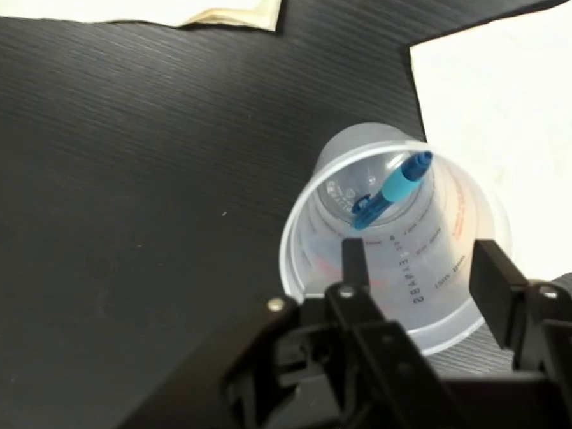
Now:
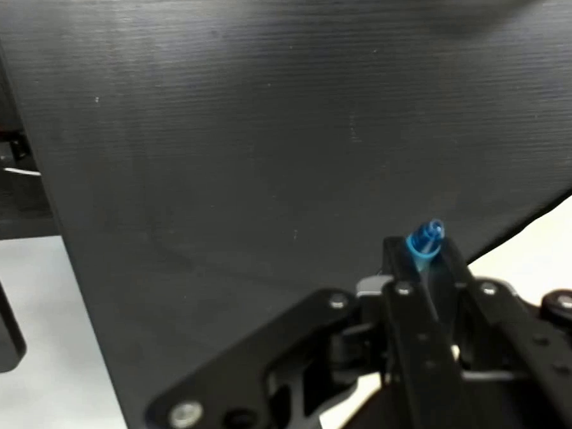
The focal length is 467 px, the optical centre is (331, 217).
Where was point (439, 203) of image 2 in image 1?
hidden
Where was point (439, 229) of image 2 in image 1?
moved
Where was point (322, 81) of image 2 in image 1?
[79, 252]
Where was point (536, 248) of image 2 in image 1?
out of view
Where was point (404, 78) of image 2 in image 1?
[165, 277]
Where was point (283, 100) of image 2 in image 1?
[33, 254]
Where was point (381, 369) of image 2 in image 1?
on the gripper
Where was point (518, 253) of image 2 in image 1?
out of view
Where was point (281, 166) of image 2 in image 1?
[16, 311]
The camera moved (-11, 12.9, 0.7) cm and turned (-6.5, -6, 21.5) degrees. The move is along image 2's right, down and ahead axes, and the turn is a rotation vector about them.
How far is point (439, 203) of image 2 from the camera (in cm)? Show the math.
In image 1: hidden, so can't triangulate
Depth ≈ 36.0 cm
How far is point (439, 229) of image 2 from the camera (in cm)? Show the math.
In image 1: it moved, so can't triangulate
Depth ≈ 15.9 cm
